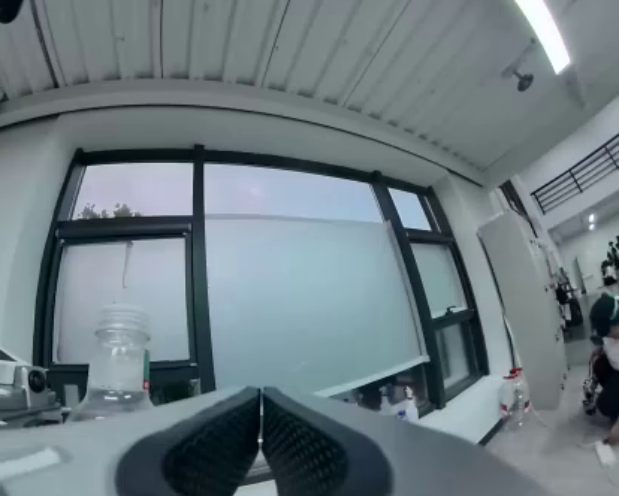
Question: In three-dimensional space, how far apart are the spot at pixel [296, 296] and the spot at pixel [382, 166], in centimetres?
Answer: They're about 171.0 cm apart.

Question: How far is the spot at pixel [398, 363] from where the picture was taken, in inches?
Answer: 62.0 in or so.

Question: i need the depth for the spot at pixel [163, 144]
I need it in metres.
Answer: About 1.430 m from the camera.

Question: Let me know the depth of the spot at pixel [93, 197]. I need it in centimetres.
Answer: Looks like 110.9 cm.

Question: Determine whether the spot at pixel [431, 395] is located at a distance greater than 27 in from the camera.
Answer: Yes

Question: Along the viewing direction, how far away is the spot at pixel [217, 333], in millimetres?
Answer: 1109 mm, roughly.

